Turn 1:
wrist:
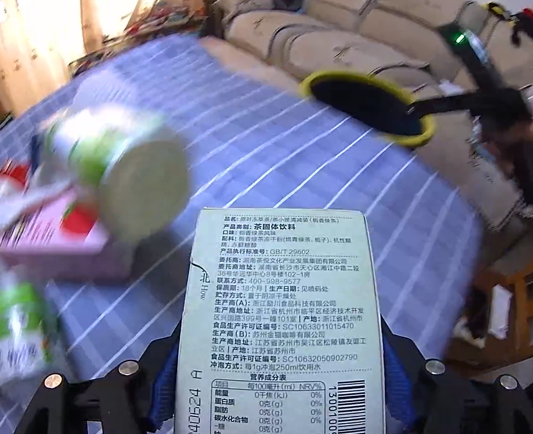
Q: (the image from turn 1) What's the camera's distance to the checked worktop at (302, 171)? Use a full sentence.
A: Along the camera's viewing axis, the checked worktop at (302, 171) is 25cm out.
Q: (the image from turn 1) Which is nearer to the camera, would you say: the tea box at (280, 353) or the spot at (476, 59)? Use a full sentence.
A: Between the tea box at (280, 353) and the spot at (476, 59), the one that comes first in depth is the tea box at (280, 353).
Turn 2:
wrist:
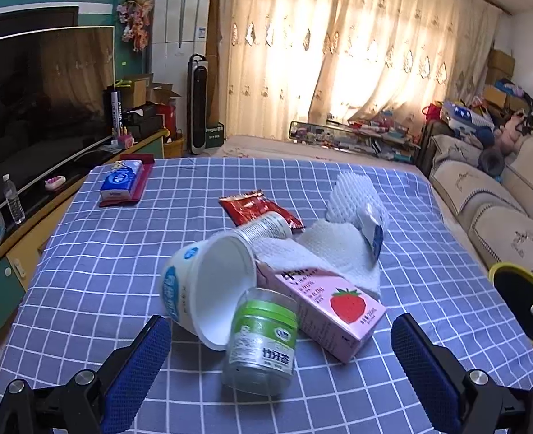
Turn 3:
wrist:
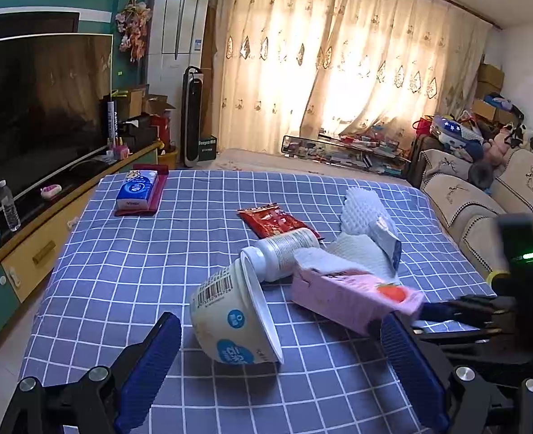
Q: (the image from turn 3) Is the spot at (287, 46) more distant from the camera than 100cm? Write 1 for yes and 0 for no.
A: 1
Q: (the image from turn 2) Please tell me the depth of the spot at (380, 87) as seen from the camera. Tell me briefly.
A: The depth of the spot at (380, 87) is 243cm.
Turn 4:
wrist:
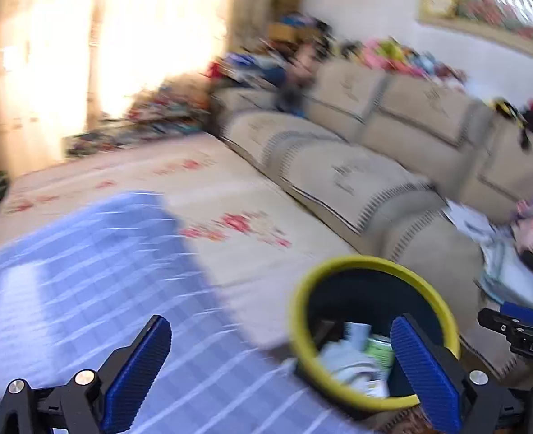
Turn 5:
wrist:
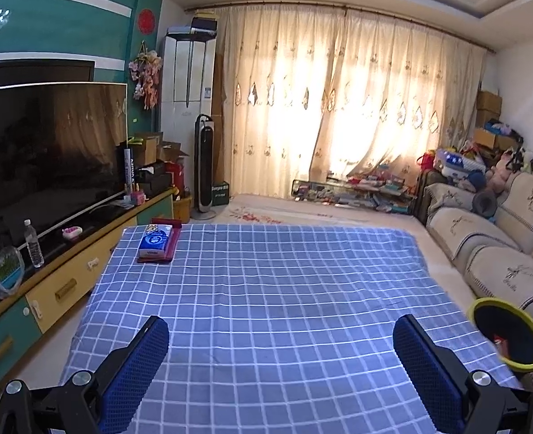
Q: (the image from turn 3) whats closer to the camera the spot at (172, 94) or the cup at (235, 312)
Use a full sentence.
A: Between the spot at (172, 94) and the cup at (235, 312), the one more in the foreground is the cup at (235, 312).
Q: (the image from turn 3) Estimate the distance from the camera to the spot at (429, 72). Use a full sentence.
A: The camera sees the spot at (429, 72) at a depth of 226cm.
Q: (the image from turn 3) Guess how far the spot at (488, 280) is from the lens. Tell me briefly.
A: Measured from the camera, the spot at (488, 280) is 41cm away.
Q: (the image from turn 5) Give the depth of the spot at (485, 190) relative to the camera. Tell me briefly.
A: The spot at (485, 190) is at a depth of 186cm.
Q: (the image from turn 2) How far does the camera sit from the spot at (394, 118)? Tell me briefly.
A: The scene depth at the spot at (394, 118) is 253cm.
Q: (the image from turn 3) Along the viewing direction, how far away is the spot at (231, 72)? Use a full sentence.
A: Relative to the camera, the spot at (231, 72) sits at a depth of 259cm.
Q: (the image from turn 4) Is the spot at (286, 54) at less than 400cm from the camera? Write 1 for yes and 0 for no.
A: 1
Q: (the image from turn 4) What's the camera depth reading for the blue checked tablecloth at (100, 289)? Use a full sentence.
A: The estimated depth of the blue checked tablecloth at (100, 289) from the camera is 23cm.
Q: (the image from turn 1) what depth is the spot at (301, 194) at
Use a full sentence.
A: The range from the camera to the spot at (301, 194) is 23cm.
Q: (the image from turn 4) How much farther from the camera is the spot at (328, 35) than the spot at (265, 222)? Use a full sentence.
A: Taking the spot at (265, 222) as the reference, the spot at (328, 35) is farther away by 72cm.
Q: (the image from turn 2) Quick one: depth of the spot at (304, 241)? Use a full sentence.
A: The distance between the lens and the spot at (304, 241) is 29cm.
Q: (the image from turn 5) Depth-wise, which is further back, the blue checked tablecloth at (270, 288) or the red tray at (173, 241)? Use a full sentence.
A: Of the blue checked tablecloth at (270, 288) and the red tray at (173, 241), the camera is farther from the red tray.
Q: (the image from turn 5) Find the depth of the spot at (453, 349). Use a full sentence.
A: The spot at (453, 349) has a depth from the camera of 30cm.
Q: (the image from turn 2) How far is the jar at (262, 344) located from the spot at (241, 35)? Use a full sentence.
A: Measured point to point, the jar at (262, 344) and the spot at (241, 35) are 294cm apart.
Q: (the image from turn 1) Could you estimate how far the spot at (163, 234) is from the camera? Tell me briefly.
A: The scene depth at the spot at (163, 234) is 21cm.
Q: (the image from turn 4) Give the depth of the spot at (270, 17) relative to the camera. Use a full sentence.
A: Relative to the camera, the spot at (270, 17) sits at a depth of 234cm.
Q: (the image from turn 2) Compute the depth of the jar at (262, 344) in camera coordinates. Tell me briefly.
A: The jar at (262, 344) is at a depth of 17cm.
